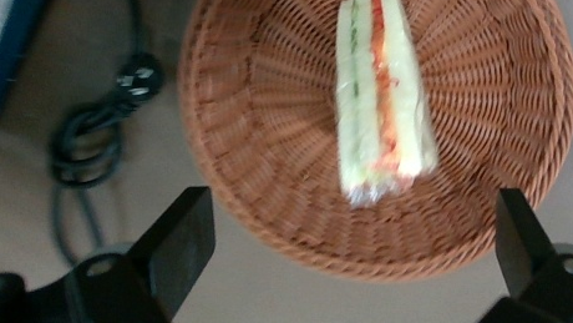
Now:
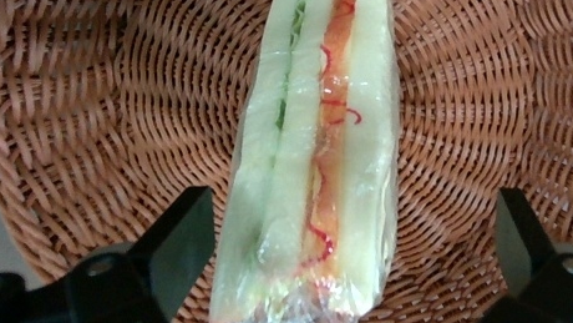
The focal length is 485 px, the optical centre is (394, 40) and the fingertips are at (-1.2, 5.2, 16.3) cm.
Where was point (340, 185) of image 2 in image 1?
[393, 115]
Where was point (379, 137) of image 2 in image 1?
[409, 90]
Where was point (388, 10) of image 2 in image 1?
[403, 22]
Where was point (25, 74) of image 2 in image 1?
[205, 101]
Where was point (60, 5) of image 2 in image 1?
[217, 56]
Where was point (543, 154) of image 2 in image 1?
[522, 93]
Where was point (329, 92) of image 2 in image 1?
[379, 73]
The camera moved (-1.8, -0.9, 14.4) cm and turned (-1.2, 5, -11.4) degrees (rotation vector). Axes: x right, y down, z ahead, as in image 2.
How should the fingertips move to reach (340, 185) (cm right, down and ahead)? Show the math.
In image 1: (393, 115)
Lens distortion: small
Corrected for the turn = (393, 115) rotated by (1.2, -5, 11.4) degrees = (337, 99)
Disparity in y = 99 - 185 = -86 px
Pixels from centre = 99 - 40 = 59 px
Depth = (focal length × move down - pixels from centre × move ahead) / disparity = (485 × (-0.9) - 59 × 14.4) / (-86) = (-436.5 - 849.6) / (-86) = -1286.1 / (-86) = 15.0 cm
Right of the camera = (x - centre x) × depth / focal length = (340 - 394) × 15.0 / 485 = -1.7 cm
Down from the camera = (y - centre y) × depth / focal length = (185 - 40) × 15.0 / 485 = 4.5 cm
From the fingertips = (right, down, depth) - fingertips = (-1.7, 4.5, 15.0) - (-1.2, 5.2, 16.3) = (-0.5, -0.7, -1.3) cm
Between the fingers? yes
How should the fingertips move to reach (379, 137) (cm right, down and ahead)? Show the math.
In image 1: (409, 90)
Lens distortion: small
Corrected for the turn = (409, 90) rotated by (1.2, -5, 11.4) degrees = (358, 78)
Disparity in y = 78 - 137 = -59 px
Pixels from centre = 78 - 40 = 38 px
Depth = (focal length × move down - pixels from centre × move ahead) / disparity = (485 × (-0.9) - 38 × 14.4) / (-59) = (-436.5 - 547.2) / (-59) = -983.7 / (-59) = 16.7 cm
Right of the camera = (x - centre x) × depth / focal length = (379 - 394) × 16.7 / 485 = -0.5 cm
Down from the camera = (y - centre y) × depth / focal length = (137 - 40) × 16.7 / 485 = 3.3 cm
From the fingertips = (right, down, depth) - fingertips = (-0.5, 3.3, 16.7) - (-1.2, 5.2, 16.3) = (0.7, -1.9, 0.4) cm
Between the fingers? maybe
